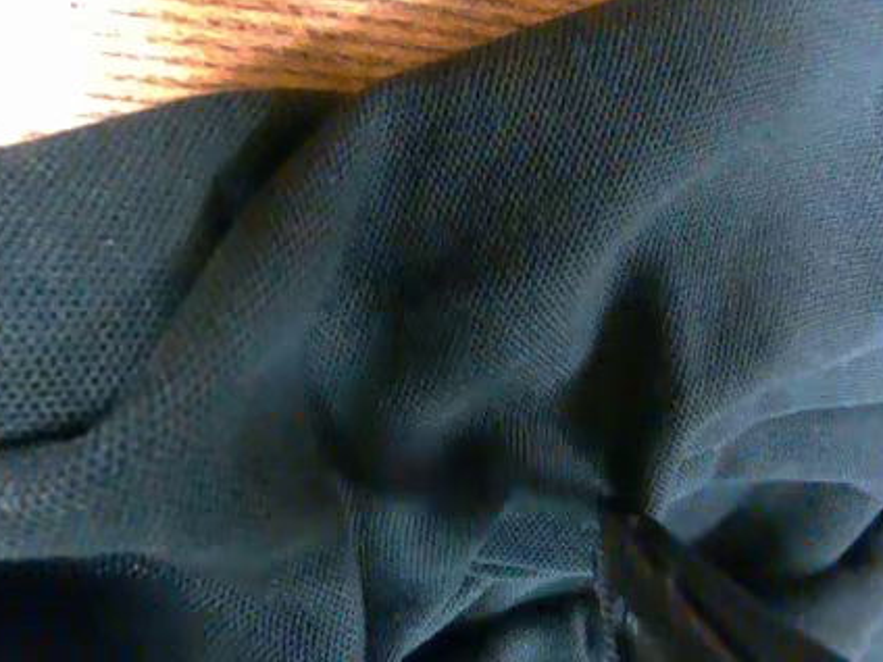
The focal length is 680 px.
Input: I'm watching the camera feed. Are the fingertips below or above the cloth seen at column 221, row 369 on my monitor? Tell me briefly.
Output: In the image, the fingertips are below the cloth seen at column 221, row 369.
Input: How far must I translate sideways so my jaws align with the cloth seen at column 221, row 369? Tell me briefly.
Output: Just about 0.020 meters to the left.
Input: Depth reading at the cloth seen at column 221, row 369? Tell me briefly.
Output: Maybe 0.078 meters.
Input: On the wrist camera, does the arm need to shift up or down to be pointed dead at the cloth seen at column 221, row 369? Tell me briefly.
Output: Up, in the image.
